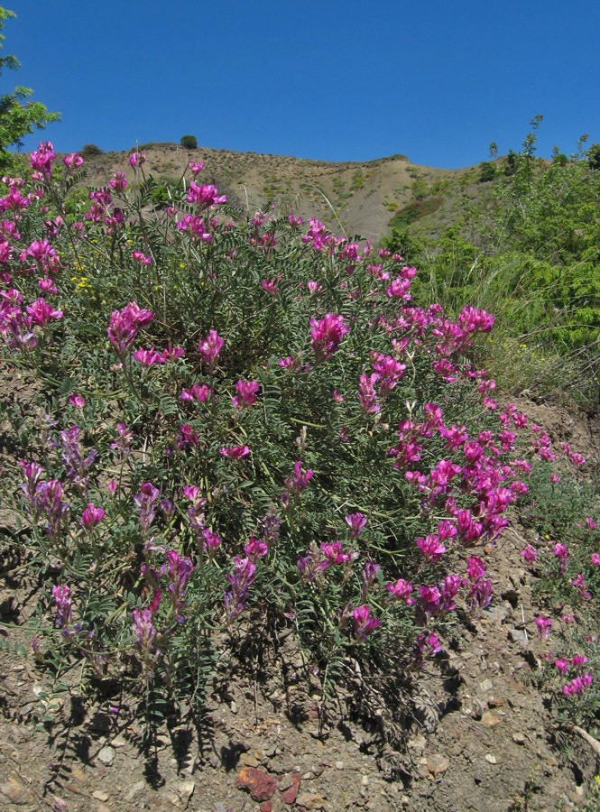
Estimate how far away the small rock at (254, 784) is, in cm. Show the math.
Edge pixels: (239, 772), (273, 794)
Real size ≈ 3.7 cm
Size in the image = sqrt((273 - 239)^2 + (794 - 772)^2) = 40 px
Focal length ≈ 710 px
Distance from the camera = focal length * real size / size in the image = 710 * 3.7 / 40 = 65.7 cm
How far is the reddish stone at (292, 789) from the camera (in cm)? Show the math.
Edge pixels: (299, 773), (285, 803)
Real size ≈ 3.0 cm
Size in the image = sqrt((299 - 285)^2 + (803 - 773)^2) = 33 px
Distance from the camera = focal length * real size / size in the image = 710 * 3.0 / 33 = 64.5 cm
